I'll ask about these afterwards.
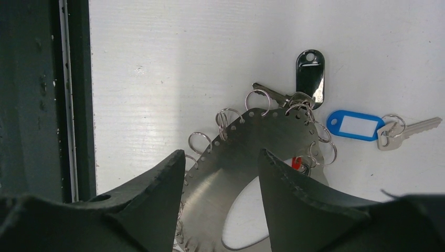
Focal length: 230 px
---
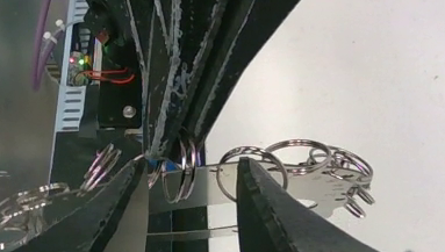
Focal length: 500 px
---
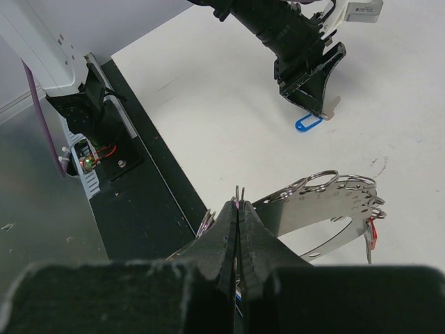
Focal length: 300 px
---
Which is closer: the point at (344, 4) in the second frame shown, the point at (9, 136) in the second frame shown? the point at (9, 136) in the second frame shown
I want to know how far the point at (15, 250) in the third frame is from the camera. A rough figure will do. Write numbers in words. fifty-three centimetres
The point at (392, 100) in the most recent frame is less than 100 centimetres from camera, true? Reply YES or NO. YES
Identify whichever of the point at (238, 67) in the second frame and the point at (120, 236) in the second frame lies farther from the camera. the point at (238, 67) in the second frame
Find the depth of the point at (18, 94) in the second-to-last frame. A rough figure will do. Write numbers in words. fifty-six centimetres
